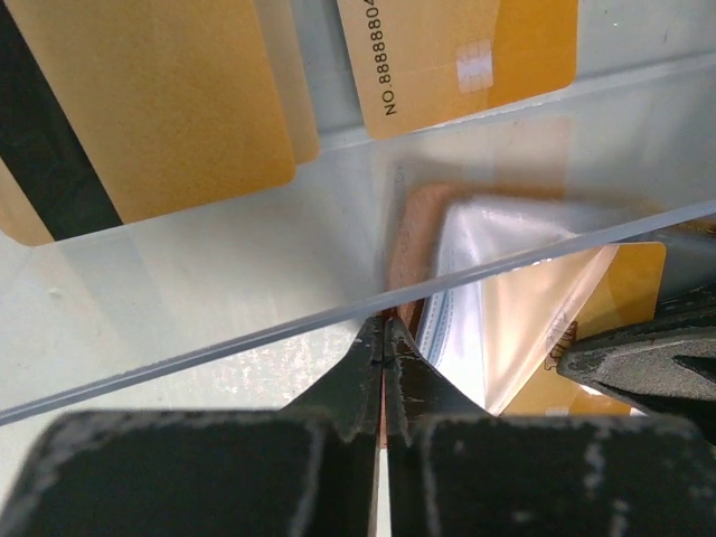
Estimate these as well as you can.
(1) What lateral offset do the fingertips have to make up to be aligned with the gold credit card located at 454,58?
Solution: 16 millimeters right or so.
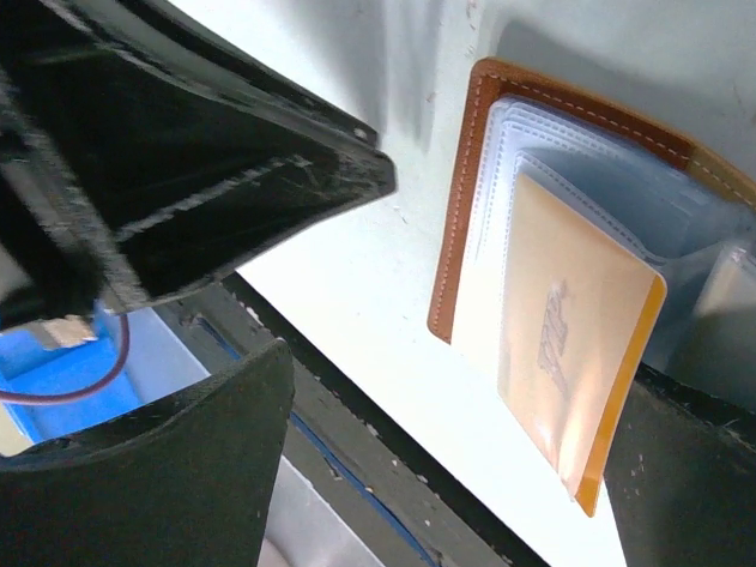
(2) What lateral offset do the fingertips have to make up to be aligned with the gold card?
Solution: 34 millimeters right or so.
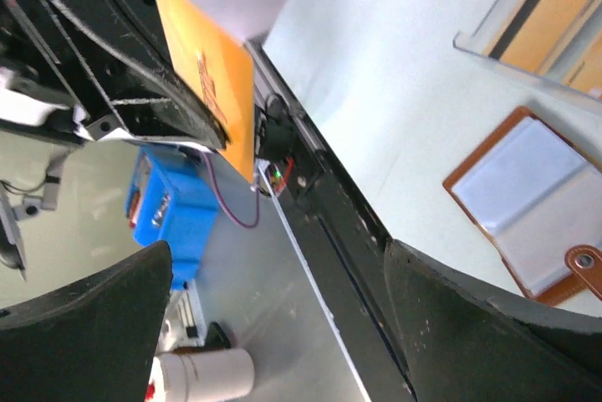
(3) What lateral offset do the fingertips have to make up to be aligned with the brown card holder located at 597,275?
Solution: 214 millimeters right or so.
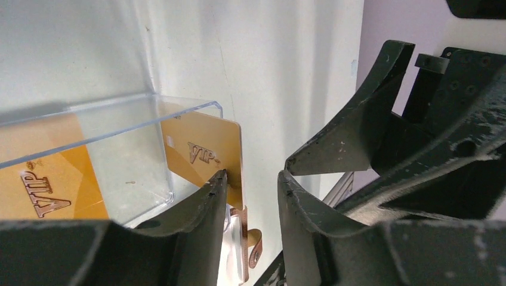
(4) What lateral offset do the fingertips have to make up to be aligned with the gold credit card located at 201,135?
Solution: 31 millimeters left or so.
